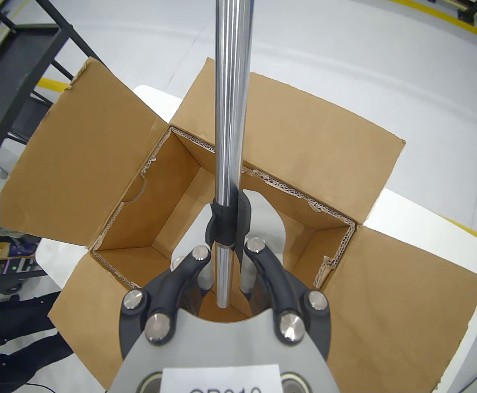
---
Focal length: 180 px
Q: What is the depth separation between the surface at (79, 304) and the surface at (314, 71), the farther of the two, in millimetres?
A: 895
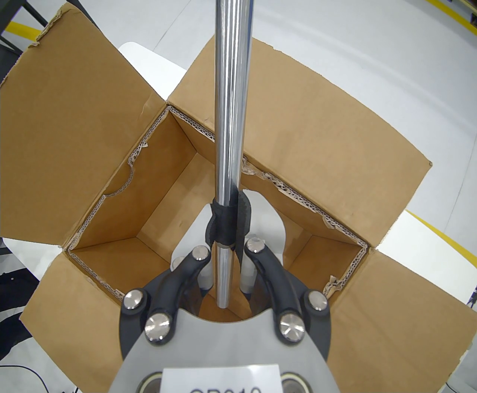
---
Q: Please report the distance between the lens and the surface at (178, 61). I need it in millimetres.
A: 1047
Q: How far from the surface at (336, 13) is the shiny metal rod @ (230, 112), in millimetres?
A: 1662
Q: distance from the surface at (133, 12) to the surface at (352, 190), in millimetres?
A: 1694
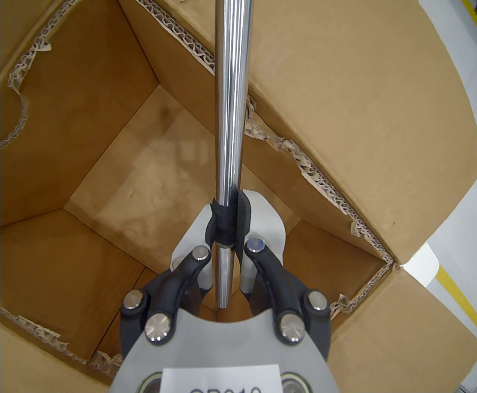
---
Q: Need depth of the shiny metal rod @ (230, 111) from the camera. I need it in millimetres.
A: 78
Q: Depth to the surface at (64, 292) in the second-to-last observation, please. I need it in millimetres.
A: 207
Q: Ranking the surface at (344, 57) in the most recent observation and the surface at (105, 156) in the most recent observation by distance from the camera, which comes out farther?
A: surface at (105, 156) in the most recent observation
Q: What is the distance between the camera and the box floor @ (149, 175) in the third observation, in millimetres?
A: 244
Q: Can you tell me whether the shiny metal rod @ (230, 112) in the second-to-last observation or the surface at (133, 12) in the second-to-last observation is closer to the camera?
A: shiny metal rod @ (230, 112) in the second-to-last observation
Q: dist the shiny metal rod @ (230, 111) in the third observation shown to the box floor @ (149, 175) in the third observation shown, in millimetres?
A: 200
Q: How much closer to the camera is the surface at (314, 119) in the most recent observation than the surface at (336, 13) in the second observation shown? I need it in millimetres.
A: 942
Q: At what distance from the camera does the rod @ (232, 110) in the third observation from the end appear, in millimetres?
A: 77
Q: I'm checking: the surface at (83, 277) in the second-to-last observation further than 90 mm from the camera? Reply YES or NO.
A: YES
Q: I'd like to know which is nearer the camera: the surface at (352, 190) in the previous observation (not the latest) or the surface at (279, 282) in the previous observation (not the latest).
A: surface at (279, 282) in the previous observation (not the latest)
